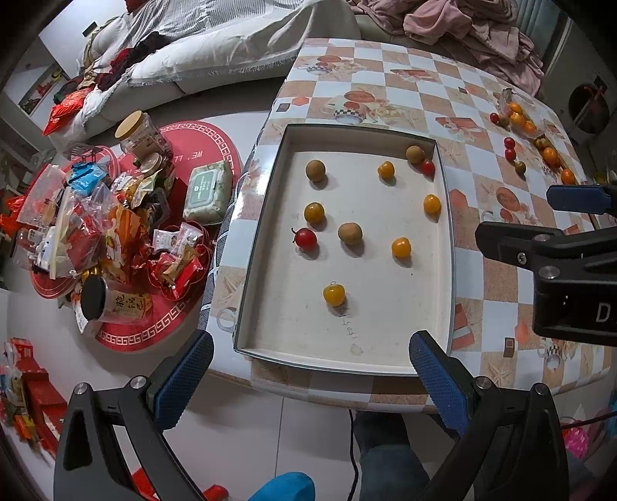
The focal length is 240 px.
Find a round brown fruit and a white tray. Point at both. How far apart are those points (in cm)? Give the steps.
Round brown fruit: at (350, 232), depth ≈ 24.5 cm
White tray: at (288, 324), depth ≈ 24.6 cm
Difference across the image ≈ 11.7 cm
Depth difference = 24.6 - 24.5 = 0.1 cm
Distance = sqrt(difference across the image^2 + depth difference^2) = sqrt(11.7^2 + 0.1^2) = 11.7 cm
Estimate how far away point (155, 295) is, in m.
0.491
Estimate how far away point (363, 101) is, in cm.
33.5
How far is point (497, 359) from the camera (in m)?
0.210
